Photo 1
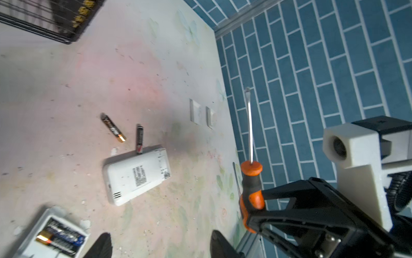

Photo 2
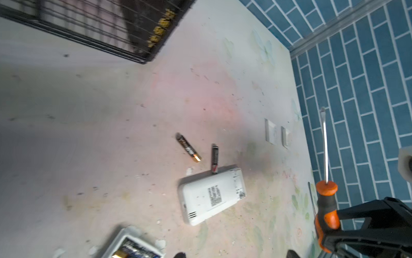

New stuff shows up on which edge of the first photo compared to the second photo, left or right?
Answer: right
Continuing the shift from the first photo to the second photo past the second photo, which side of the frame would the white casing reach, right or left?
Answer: right
